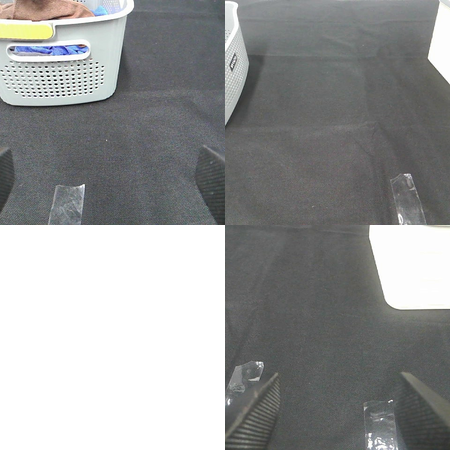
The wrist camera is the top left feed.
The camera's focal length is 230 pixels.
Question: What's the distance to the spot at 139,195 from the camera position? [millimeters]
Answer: 361

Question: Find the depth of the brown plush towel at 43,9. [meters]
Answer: 0.473

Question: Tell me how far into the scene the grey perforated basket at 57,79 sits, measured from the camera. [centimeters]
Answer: 39.6

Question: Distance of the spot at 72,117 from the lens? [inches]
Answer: 17.6

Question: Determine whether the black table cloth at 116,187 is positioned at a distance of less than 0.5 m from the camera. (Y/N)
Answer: Y

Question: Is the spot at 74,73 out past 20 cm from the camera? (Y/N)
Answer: Y

